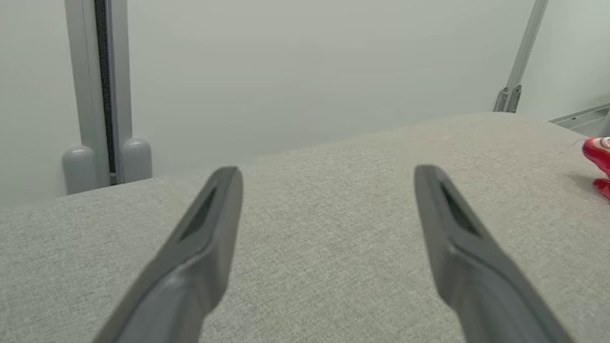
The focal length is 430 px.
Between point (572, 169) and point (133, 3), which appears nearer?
point (572, 169)

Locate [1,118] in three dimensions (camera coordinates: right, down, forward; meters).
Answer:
(-0.346, -0.061, 0.509)

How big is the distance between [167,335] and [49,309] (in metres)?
0.165

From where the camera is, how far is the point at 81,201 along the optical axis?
293 millimetres

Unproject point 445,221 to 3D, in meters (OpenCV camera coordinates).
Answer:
(0.028, 0.010, 0.086)

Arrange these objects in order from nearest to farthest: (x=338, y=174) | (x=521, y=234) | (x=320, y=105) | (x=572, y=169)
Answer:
1. (x=521, y=234)
2. (x=338, y=174)
3. (x=572, y=169)
4. (x=320, y=105)

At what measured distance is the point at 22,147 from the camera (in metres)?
0.538

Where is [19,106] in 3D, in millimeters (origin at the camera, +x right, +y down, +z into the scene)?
(-329, -76, 515)

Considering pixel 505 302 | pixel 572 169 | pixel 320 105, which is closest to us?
pixel 505 302

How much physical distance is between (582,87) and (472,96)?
0.659 meters

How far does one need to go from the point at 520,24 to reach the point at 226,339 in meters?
1.072

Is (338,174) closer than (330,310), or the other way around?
(330,310)

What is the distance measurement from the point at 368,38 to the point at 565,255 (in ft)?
1.894

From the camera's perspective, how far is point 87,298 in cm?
20.6

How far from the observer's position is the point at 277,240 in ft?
0.838

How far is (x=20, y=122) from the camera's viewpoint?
0.523m

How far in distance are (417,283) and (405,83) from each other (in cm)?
70.5

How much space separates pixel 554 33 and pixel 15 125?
1.232m

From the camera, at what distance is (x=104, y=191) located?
0.315 m

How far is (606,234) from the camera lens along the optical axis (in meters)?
0.299

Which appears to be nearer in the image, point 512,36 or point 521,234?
point 521,234

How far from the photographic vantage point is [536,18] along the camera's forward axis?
3.349 ft

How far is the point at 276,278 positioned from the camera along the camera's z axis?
22.7 centimetres
